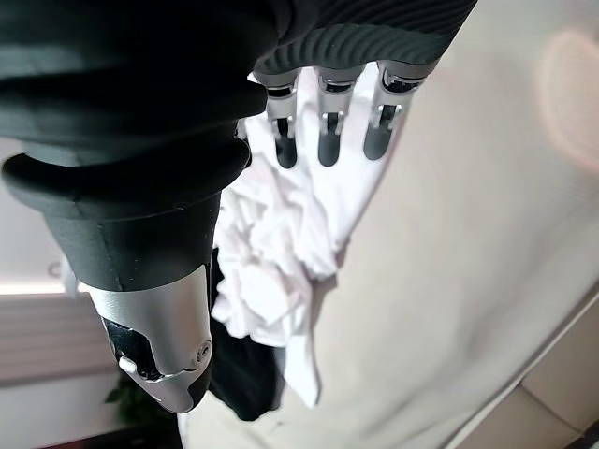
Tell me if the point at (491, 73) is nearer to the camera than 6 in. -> no
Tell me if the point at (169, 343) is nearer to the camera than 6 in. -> yes
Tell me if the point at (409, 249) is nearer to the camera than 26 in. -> yes
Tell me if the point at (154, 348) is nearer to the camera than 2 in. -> no
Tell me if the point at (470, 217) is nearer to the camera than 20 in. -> yes
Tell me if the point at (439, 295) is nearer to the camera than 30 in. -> yes
